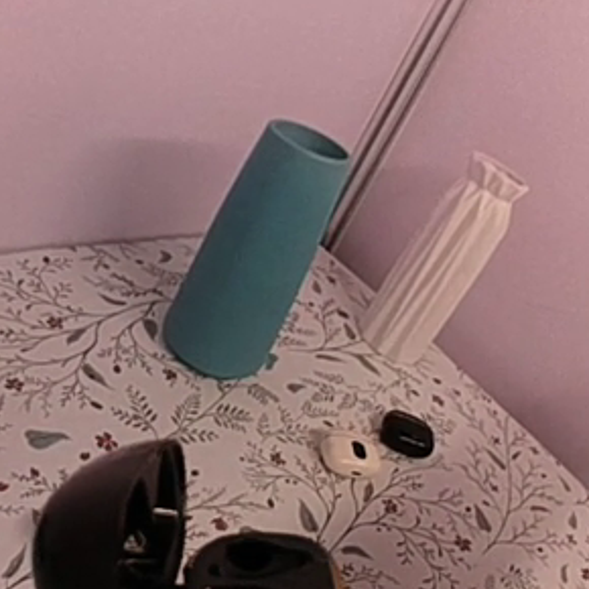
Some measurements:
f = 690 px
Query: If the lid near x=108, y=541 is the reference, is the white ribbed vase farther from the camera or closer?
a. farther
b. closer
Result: a.
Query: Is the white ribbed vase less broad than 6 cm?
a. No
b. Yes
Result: a.
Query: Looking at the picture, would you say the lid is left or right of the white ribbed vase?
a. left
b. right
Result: a.
